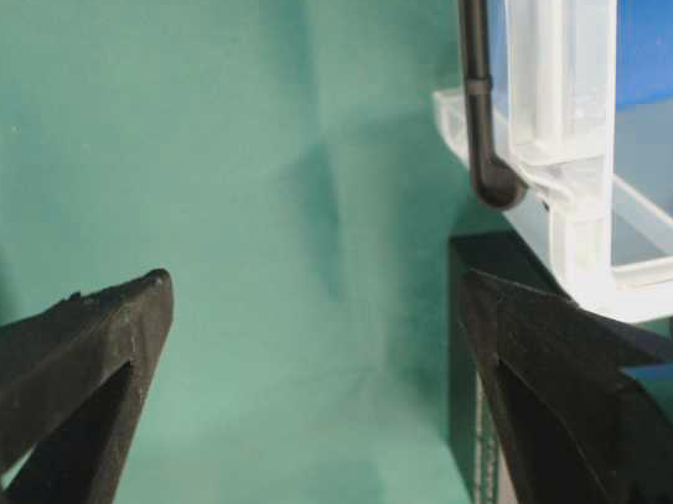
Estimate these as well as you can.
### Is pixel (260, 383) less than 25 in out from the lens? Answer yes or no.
Yes.

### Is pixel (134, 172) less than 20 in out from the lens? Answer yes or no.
Yes.

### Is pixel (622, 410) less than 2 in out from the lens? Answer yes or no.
No.

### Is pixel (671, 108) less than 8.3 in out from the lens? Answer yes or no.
No.

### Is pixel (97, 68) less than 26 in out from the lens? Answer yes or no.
Yes.

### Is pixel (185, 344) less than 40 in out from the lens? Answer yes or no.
Yes.

